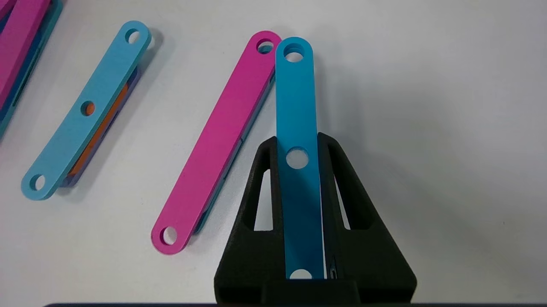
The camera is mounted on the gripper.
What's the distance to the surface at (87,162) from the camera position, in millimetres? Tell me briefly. It's 167 mm away.
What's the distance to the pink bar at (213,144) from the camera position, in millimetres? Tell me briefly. I'd say 145 mm.
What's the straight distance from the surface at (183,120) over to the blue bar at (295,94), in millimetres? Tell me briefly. About 72 mm.
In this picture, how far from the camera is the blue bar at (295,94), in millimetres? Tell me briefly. The blue bar at (295,94) sits about 129 mm away.
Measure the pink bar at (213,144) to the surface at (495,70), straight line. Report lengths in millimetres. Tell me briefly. About 152 mm apart.
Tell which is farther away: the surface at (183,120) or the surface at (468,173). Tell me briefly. The surface at (183,120) is farther.
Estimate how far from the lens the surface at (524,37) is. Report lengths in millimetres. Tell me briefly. 145 mm, roughly.
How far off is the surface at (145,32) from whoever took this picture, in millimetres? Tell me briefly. Looks like 162 mm.
